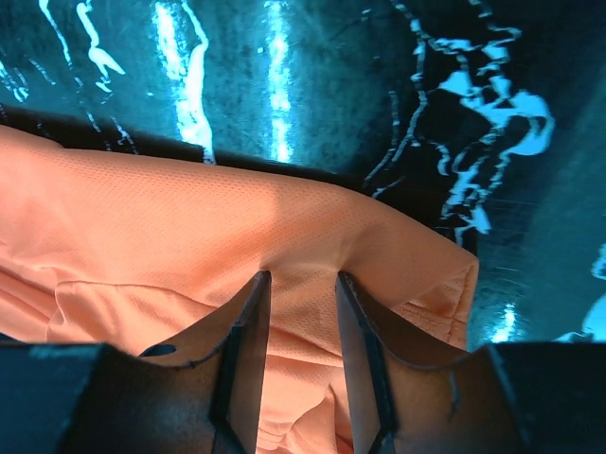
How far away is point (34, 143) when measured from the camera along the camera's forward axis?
0.16 meters

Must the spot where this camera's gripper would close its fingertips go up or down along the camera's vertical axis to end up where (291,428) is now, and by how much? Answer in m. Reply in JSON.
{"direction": "down", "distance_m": 0.094}

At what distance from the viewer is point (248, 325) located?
9.4 cm

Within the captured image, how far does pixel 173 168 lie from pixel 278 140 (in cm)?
4.4

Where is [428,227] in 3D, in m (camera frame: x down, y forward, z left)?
(-0.001, 0.122, -0.040)

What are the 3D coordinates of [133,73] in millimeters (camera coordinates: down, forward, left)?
(-54, 126, 60)

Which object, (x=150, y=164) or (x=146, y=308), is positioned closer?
(x=150, y=164)

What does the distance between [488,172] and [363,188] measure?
0.123 ft

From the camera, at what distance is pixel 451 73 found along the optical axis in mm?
92

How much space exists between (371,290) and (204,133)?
83mm

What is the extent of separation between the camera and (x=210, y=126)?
0.421 ft

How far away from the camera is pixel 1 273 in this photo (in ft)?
0.76

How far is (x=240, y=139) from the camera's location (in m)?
0.13

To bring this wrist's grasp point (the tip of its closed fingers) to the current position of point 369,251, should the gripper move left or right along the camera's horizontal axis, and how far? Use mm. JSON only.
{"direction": "right", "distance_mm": 24}

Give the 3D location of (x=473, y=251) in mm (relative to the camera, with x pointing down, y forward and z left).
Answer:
(7, 122, -55)

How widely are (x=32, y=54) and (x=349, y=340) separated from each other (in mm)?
153

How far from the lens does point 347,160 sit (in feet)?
0.39

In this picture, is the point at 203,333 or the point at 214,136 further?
the point at 214,136

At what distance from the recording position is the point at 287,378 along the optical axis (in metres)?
0.17

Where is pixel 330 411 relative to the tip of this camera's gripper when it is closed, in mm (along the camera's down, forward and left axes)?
(74, 41, -14)

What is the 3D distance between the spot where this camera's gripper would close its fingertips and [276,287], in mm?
12

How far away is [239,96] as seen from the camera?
0.383 feet

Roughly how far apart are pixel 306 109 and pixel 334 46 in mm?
20

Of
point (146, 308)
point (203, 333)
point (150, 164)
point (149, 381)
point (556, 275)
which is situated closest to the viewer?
point (149, 381)

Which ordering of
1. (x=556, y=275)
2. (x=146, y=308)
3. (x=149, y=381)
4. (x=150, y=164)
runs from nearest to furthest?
(x=149, y=381) < (x=556, y=275) < (x=150, y=164) < (x=146, y=308)

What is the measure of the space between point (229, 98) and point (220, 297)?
0.299 feet

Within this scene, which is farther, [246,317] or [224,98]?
[224,98]
